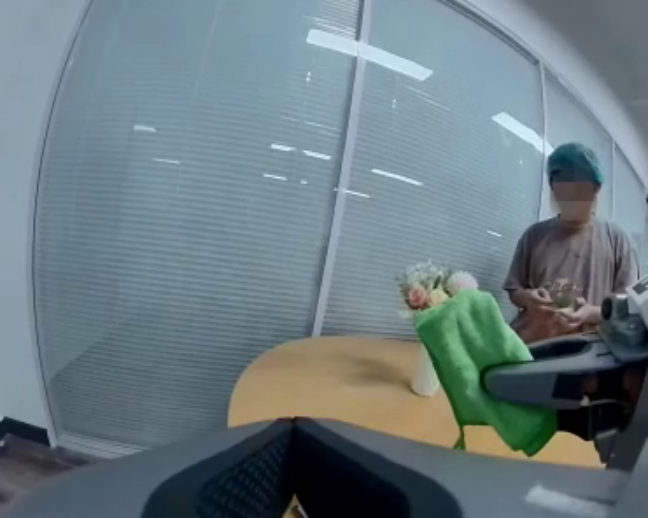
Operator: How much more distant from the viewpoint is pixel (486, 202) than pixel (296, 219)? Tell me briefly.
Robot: Pixel (486, 202) sits 21.5 cm further back.
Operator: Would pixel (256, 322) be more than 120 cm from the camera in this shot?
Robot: No
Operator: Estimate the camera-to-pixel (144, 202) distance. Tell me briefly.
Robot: I'd estimate 73.8 cm.
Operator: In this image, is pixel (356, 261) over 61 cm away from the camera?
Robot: Yes
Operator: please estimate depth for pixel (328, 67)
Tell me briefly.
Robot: Its depth is about 87.3 cm.
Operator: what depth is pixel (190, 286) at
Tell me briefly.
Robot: Maybe 79.2 cm.
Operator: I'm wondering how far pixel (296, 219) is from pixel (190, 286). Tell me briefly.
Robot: About 41.7 cm apart.
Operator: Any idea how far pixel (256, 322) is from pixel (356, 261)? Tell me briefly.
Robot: I get 41.1 cm.
